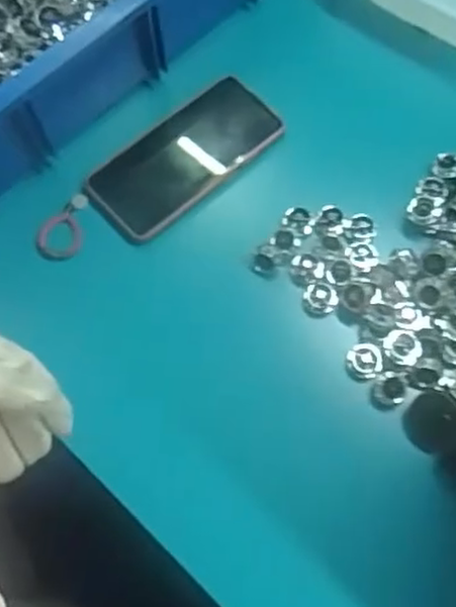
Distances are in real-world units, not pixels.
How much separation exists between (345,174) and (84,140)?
28.2 cm

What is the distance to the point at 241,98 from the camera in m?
0.639

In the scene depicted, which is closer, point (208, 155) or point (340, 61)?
point (208, 155)

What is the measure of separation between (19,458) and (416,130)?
50.0 centimetres

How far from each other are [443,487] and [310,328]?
0.519ft

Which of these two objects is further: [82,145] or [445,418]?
[82,145]

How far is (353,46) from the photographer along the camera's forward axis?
70.0cm

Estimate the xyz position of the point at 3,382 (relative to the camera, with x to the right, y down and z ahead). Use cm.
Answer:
(-13.4, 4.7, 44.2)

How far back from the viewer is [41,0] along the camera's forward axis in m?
0.592

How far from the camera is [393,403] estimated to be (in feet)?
1.780

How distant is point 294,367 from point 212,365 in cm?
6.9

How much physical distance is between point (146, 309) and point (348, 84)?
1.035 ft

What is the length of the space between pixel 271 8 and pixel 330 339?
355 mm

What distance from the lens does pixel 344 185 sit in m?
0.765

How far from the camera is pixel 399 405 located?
21.33 inches

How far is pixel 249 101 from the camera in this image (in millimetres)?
638

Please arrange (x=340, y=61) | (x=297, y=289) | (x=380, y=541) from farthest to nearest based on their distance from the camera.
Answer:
(x=340, y=61) > (x=297, y=289) > (x=380, y=541)

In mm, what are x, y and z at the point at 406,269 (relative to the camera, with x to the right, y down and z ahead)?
(145, -28, 561)

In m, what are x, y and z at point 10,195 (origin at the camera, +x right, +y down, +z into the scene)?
(-0.188, -0.095, 0.634)

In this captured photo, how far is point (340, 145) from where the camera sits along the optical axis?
749 mm

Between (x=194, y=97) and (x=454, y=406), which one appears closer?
(x=454, y=406)

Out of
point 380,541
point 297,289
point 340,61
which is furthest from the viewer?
point 340,61

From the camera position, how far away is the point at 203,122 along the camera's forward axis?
63.6cm
